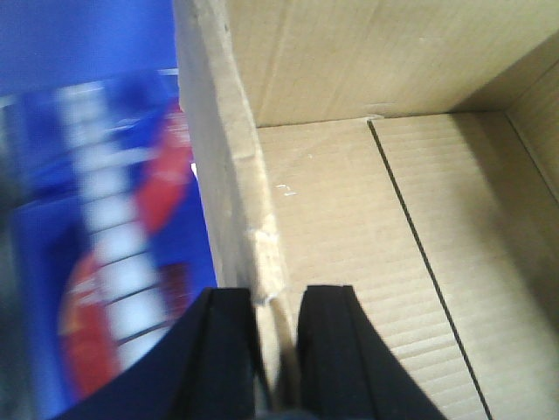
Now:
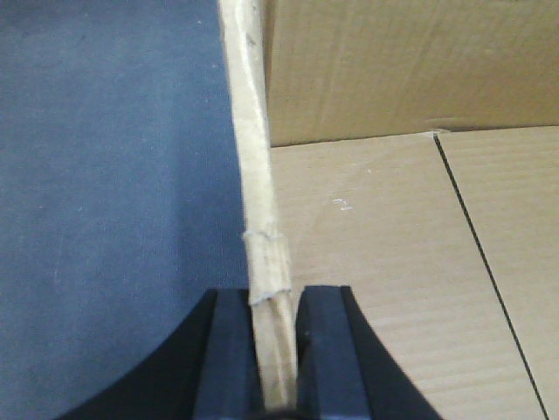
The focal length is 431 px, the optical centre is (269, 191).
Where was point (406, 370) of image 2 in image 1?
hidden
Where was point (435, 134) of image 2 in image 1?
[369, 120]
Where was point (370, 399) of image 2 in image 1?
on the gripper
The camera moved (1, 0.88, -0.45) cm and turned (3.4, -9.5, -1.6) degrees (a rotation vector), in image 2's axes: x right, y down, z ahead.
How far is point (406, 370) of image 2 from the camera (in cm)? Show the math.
Same point in image 1: hidden, so can't triangulate
Depth by eye ≈ 25.7 cm
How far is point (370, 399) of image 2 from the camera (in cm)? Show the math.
Same point in image 1: it moves with the camera, so can't triangulate
Depth by eye ≈ 7.0 cm
